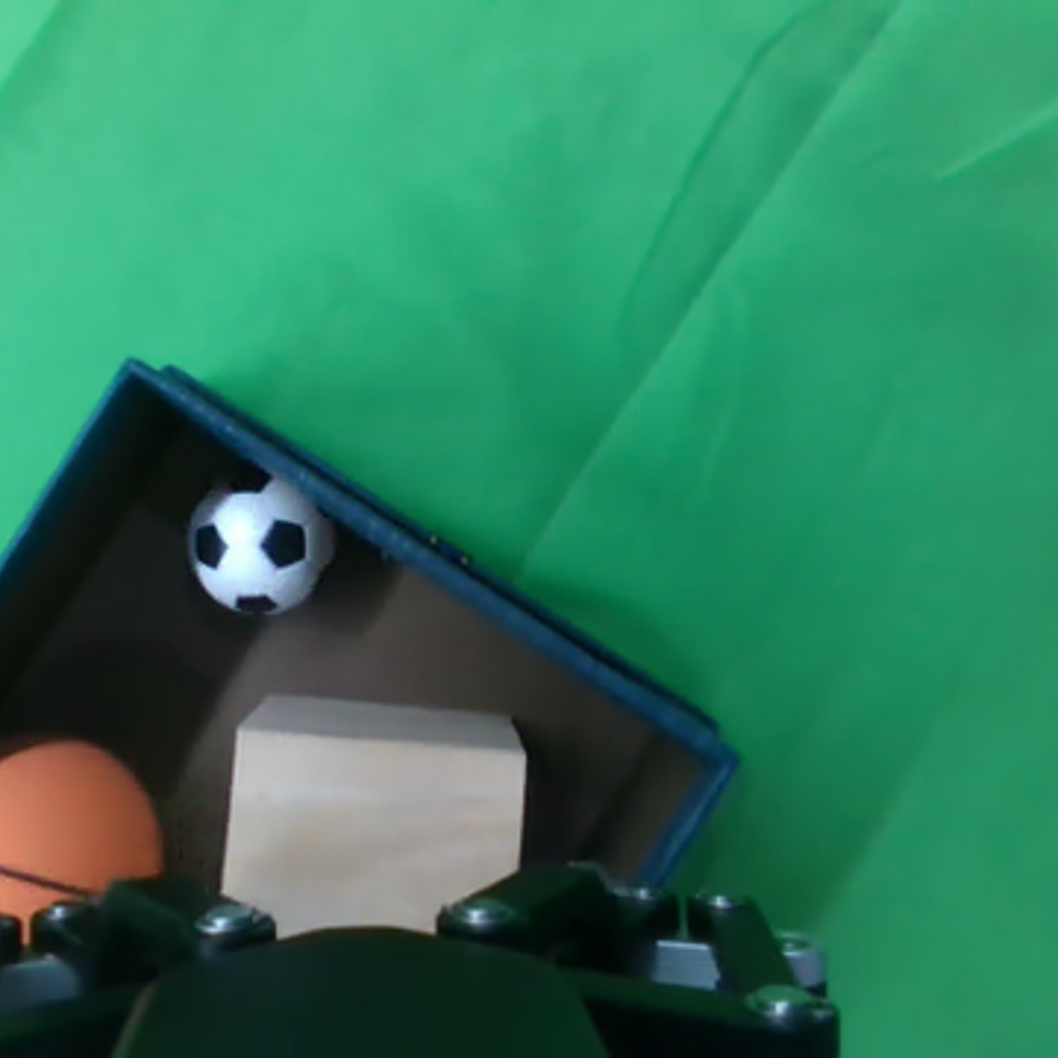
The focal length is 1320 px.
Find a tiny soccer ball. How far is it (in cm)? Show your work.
Position in the image: (260, 551)
Endpoints: (189, 563), (330, 533)
Size in pixels = sqrt((330 - 189)^2 + (563 - 533)^2) = 144 px
Physical size ≈ 3.3 cm
Distance from the camera = focal length * physical size / size in pixels = 1320 * 3.3 / 144 = 30.2 cm
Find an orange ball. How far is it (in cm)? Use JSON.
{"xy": [27, 847], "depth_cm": 28.0}
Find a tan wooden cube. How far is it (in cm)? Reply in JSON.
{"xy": [377, 818], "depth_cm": 26.9}
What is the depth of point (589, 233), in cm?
33.6
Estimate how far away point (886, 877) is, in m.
0.331
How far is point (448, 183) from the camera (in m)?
0.338
